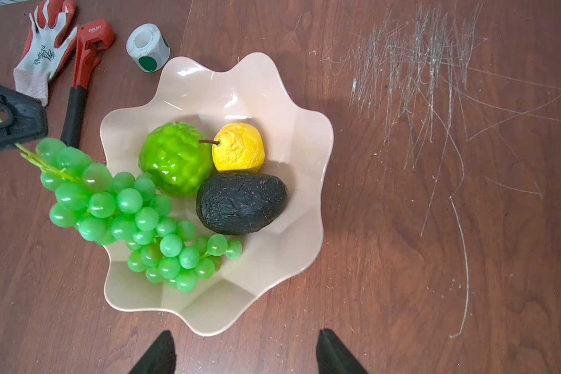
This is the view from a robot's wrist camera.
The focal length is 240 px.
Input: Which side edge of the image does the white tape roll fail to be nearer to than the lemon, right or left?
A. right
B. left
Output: A.
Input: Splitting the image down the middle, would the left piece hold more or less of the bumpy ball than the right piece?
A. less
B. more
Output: B.
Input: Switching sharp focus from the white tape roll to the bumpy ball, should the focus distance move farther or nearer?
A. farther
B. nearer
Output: B.
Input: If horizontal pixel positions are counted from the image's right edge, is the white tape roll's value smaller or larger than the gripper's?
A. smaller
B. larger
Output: B.
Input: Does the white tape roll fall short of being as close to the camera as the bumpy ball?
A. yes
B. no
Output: A.
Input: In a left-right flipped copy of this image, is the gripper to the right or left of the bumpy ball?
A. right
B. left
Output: B.
